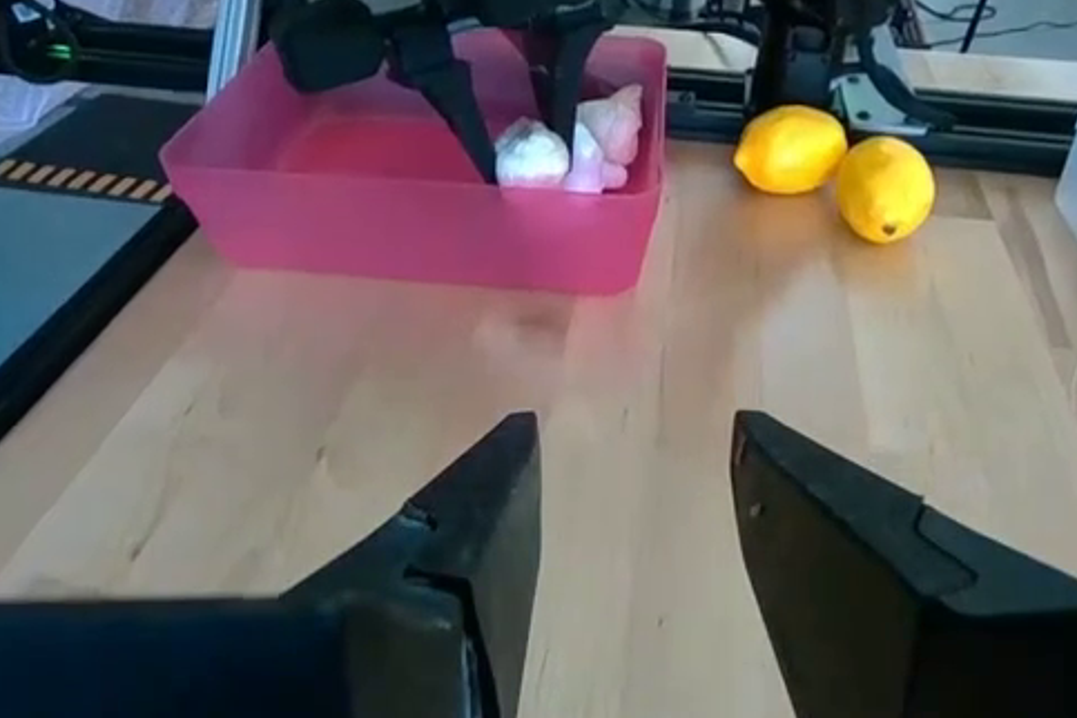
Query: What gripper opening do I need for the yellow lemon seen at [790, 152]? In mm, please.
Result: 65 millimeters
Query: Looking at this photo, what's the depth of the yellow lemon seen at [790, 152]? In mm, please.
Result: 429 millimeters
